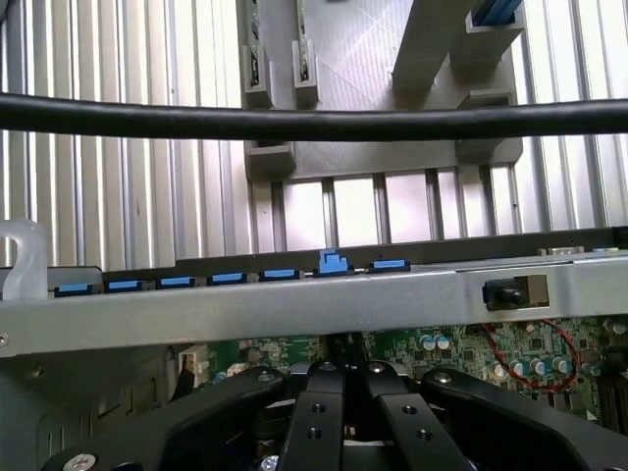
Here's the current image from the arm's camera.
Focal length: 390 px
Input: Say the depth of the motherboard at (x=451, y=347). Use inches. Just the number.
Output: 10
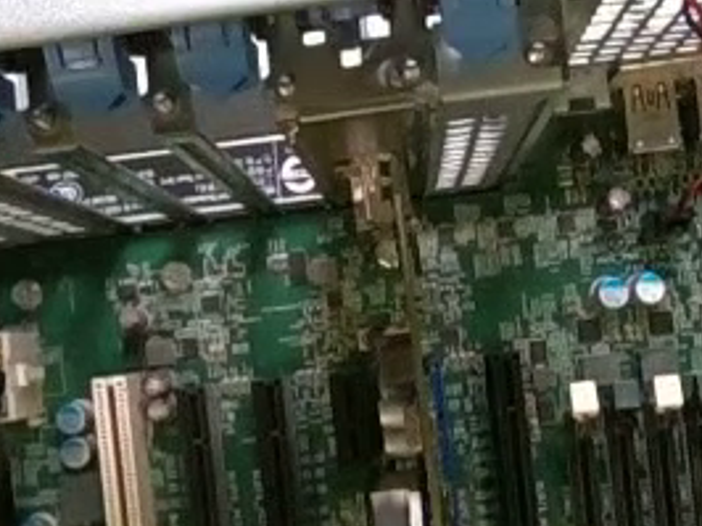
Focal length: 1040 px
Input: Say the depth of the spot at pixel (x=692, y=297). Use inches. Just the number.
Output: 11
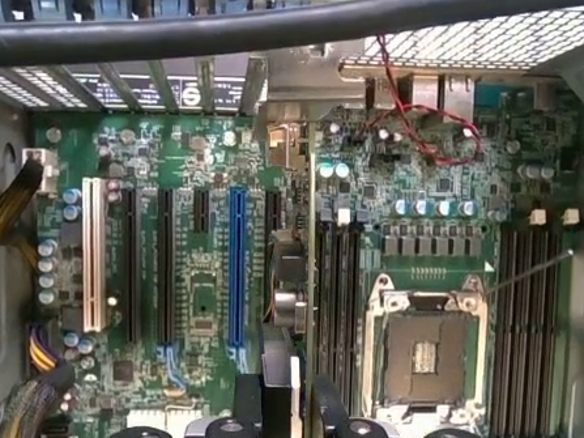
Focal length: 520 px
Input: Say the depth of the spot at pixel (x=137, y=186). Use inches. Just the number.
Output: 12
